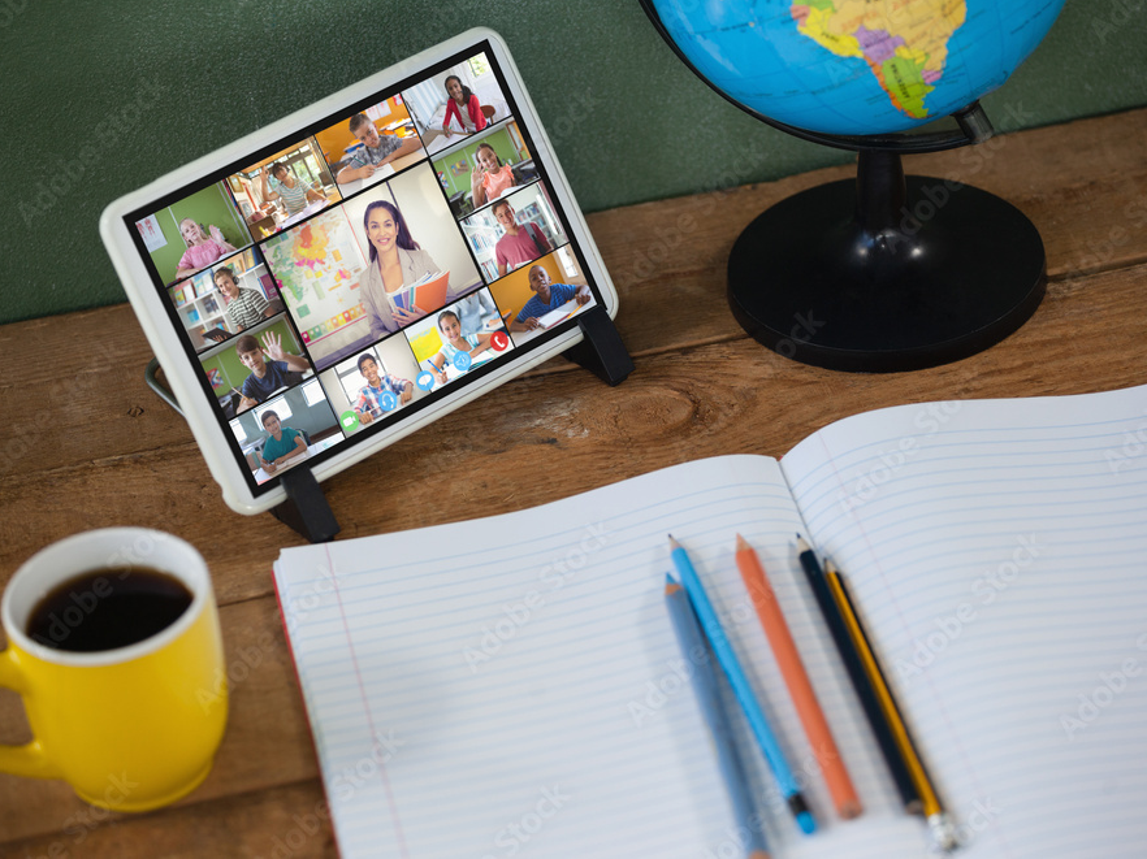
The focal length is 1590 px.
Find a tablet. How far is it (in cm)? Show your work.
Location: (358, 267)
Edges: (167, 376), (553, 153)
Apparent size = sqrt((553 - 167)^2 + (376 - 153)^2) = 446 px
Actual size ≈ 20.3 cm
Distance = focal length * actual size / apparent size = 1590 * 20.3 / 446 = 72.4 cm
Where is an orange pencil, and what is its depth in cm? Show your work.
Location: (796, 682)
Edges: (739, 534), (851, 818)
Apparent size = sqrt((851 - 739)^2 + (818 - 534)^2) = 305 px
Actual size ≈ 11.8 cm
Distance = focal length * actual size / apparent size = 1590 * 11.8 / 305 = 61.5 cm
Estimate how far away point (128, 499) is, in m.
0.749
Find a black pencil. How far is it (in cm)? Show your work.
Location: (858, 680)
Edges: (796, 534), (918, 812)
Apparent size = sqrt((918 - 796)^2 + (812 - 534)^2) = 304 px
Actual size ≈ 11.7 cm
Distance = focal length * actual size / apparent size = 1590 * 11.7 / 304 = 61.2 cm
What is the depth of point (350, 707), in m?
0.629
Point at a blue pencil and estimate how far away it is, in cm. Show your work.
Location: (741, 688)
Edges: (669, 537), (809, 833)
Apparent size = sqrt((809 - 669)^2 + (833 - 537)^2) = 327 px
Actual size ≈ 12.6 cm
Distance = focal length * actual size / apparent size = 1590 * 12.6 / 327 = 61.3 cm
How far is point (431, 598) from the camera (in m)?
0.666
